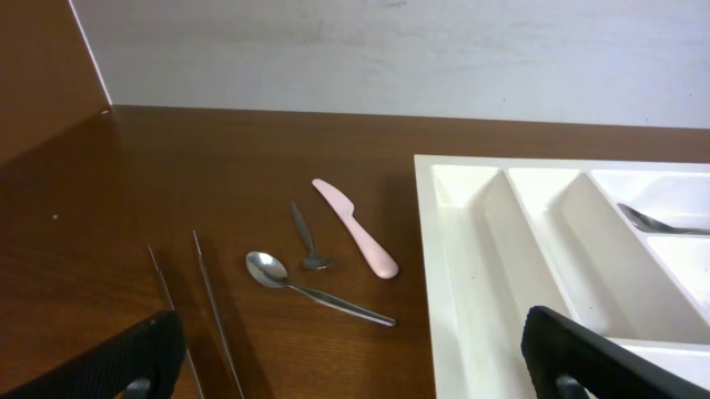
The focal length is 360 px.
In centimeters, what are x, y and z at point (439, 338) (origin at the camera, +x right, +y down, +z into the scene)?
(5.0, 8.3, 21.6)

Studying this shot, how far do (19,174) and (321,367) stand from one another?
499mm

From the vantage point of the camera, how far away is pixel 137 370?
0.076 m

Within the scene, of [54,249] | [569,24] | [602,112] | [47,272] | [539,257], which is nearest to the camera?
[539,257]

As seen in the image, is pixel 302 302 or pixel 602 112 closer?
pixel 302 302

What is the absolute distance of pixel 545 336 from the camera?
0.085 m

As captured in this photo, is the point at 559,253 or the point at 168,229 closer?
the point at 559,253

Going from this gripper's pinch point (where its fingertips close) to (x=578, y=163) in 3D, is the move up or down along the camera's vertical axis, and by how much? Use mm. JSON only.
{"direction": "up", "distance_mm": 73}

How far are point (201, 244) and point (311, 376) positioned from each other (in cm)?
18.3

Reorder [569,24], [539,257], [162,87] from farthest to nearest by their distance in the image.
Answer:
[162,87], [569,24], [539,257]

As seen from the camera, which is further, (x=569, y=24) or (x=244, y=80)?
(x=244, y=80)

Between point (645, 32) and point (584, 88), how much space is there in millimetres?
95

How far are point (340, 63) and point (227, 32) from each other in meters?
0.187

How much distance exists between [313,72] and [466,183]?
33.8 cm

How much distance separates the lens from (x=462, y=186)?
0.385 m

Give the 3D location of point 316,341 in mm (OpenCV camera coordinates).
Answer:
(-30, 106, 270)

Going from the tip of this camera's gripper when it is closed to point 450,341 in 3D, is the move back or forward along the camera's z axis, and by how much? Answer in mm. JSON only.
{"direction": "forward", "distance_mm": 118}

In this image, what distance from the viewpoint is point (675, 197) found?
1.253 feet

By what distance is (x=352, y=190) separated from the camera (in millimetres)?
432

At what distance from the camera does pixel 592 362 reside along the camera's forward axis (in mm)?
69

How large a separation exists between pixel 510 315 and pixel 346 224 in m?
0.175

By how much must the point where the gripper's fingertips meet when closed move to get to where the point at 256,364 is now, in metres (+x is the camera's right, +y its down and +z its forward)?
(-0.070, 0.083, 0.161)

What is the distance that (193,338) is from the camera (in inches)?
10.75

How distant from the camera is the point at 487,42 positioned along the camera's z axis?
1.725 ft

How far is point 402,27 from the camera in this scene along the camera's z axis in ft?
1.743

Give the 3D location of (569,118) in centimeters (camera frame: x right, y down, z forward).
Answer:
(33.9, -13.1, 56.9)

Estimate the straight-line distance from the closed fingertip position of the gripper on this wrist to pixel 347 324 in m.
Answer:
0.198
